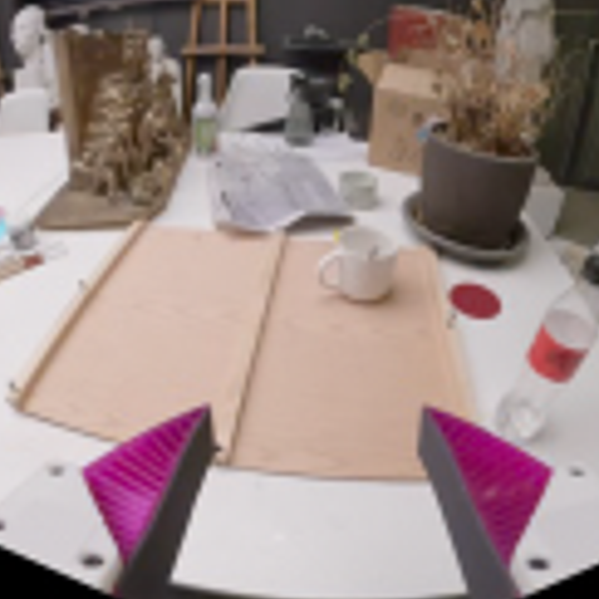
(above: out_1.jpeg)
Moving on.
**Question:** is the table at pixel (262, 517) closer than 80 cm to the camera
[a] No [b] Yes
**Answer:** [b] Yes

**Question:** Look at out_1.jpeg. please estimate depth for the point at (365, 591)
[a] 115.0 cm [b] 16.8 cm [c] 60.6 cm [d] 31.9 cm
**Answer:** [d] 31.9 cm

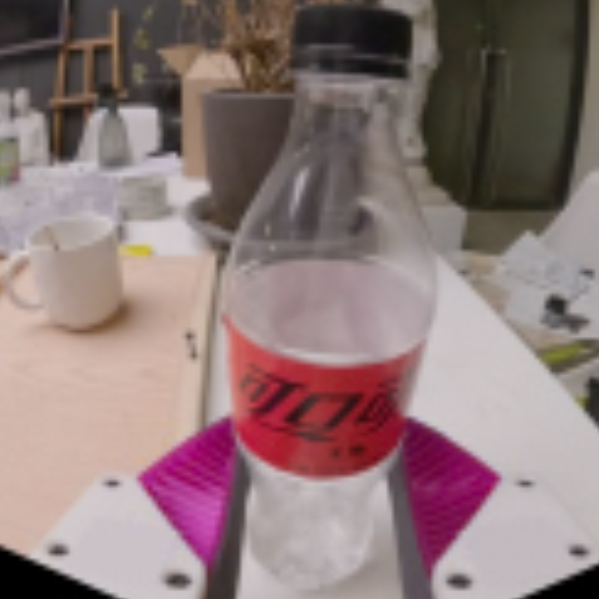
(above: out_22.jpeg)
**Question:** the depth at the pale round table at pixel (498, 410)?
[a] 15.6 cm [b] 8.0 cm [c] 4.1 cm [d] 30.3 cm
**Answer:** [d] 30.3 cm

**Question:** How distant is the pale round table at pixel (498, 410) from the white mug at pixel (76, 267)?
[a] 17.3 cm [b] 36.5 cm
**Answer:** [b] 36.5 cm

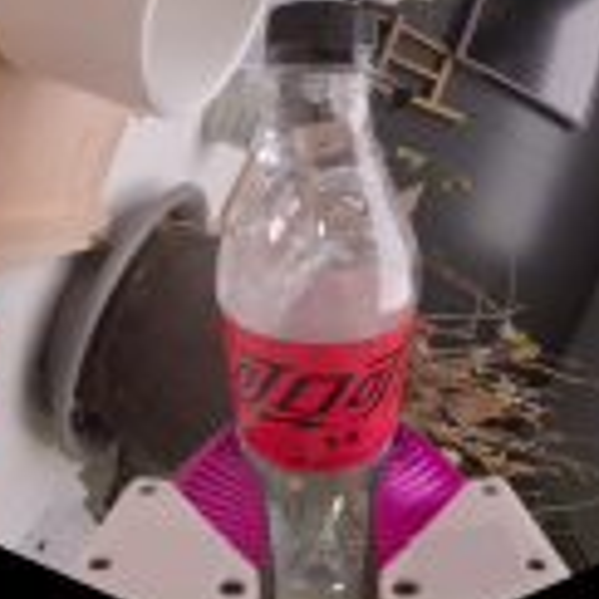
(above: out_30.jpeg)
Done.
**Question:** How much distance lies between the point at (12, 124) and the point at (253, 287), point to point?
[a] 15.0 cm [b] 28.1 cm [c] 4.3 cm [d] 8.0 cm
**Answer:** [a] 15.0 cm

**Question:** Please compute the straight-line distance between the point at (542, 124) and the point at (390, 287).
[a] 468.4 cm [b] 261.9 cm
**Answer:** [b] 261.9 cm

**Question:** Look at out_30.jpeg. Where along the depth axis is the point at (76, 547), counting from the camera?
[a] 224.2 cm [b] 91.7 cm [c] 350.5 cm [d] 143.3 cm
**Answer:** [b] 91.7 cm

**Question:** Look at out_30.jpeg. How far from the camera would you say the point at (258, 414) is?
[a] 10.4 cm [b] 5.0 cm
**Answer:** [a] 10.4 cm

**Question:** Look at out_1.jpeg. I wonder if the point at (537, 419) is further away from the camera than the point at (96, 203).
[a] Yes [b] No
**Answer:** [b] No

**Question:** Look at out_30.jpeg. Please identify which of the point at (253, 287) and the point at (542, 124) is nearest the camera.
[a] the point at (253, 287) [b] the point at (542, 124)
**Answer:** [a] the point at (253, 287)

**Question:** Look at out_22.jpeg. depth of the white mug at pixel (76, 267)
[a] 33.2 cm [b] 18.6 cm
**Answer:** [a] 33.2 cm

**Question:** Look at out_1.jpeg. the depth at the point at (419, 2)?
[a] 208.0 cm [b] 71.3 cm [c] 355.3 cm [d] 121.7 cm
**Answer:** [a] 208.0 cm

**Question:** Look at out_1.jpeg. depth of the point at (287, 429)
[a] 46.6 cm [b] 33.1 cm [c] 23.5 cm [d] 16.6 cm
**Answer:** [a] 46.6 cm

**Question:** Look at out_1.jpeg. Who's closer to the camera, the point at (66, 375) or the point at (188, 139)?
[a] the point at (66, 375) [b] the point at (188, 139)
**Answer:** [a] the point at (66, 375)

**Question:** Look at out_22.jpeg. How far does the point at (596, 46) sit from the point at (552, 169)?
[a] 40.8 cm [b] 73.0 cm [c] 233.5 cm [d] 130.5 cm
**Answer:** [d] 130.5 cm

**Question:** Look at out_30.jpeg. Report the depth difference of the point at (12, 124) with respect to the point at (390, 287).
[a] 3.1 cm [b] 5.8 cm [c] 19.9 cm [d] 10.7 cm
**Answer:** [b] 5.8 cm

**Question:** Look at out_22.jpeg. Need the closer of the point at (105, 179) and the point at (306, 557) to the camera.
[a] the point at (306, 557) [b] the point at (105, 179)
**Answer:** [a] the point at (306, 557)

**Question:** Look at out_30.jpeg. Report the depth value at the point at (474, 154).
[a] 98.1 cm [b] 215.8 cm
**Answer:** [b] 215.8 cm

